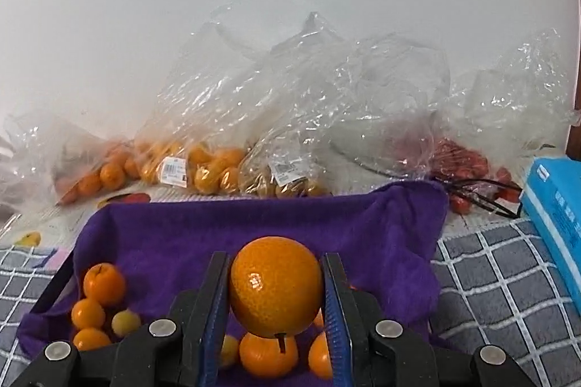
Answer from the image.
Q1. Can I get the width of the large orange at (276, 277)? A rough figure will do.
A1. 3 centimeters

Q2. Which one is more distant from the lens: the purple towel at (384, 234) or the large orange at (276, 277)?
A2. the purple towel

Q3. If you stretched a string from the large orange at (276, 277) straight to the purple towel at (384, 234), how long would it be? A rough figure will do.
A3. 22 centimeters

